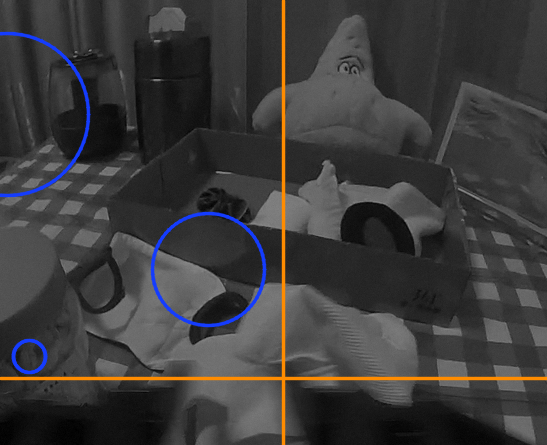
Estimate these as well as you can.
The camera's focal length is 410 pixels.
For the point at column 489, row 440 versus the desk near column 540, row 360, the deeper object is the desk near column 540, row 360.
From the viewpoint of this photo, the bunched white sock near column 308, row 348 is 145 mm away.
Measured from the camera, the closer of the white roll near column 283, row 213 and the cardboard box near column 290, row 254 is the cardboard box.
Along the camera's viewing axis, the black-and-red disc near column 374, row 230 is 376 mm out.
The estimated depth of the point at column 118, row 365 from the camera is 288 mm.
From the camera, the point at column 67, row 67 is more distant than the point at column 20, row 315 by 377 mm.
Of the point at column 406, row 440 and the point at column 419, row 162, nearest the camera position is the point at column 406, row 440.
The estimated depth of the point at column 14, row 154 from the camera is 1861 mm.
